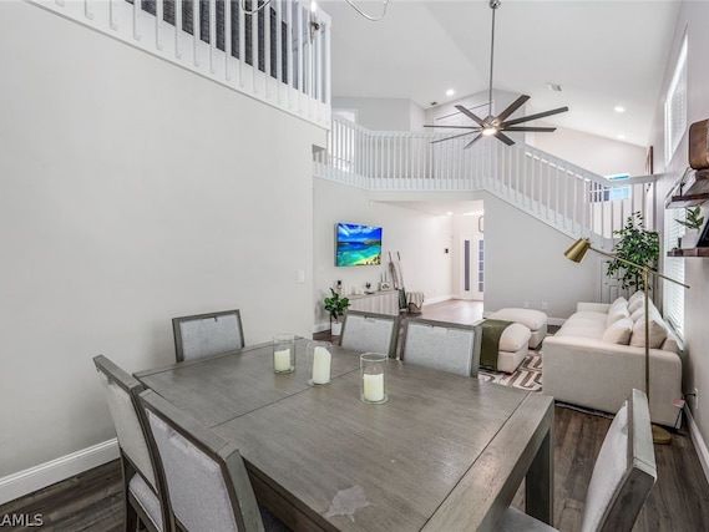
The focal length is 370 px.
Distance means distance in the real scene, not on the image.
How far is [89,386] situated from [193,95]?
2194 millimetres

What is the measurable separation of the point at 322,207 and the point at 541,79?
438cm

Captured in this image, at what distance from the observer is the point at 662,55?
4.27m

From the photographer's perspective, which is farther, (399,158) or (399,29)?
(399,158)

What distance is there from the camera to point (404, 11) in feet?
18.3

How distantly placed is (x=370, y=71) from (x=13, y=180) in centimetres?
662

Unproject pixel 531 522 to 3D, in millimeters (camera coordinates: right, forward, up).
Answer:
(589, 1222, -855)

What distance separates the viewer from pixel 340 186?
6.50 m

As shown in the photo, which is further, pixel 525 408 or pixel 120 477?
pixel 120 477

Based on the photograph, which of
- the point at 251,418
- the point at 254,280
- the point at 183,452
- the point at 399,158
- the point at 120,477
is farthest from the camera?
the point at 399,158

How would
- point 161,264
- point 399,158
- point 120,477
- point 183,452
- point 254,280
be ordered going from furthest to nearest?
point 399,158, point 254,280, point 161,264, point 120,477, point 183,452

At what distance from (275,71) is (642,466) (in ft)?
12.4

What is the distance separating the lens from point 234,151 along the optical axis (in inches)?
123

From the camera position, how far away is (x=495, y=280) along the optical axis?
7151 mm

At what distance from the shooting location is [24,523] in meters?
1.85

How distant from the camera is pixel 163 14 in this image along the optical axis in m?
2.71

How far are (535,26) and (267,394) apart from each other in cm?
546

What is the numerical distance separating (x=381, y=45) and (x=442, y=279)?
6.02 m

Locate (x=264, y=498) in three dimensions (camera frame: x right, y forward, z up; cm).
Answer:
(-26, 107, -68)

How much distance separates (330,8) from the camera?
18.0ft

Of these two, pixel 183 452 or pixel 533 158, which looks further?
pixel 533 158

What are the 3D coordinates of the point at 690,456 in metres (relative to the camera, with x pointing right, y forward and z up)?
(2.20, 2.41, -1.25)

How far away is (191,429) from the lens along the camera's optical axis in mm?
878
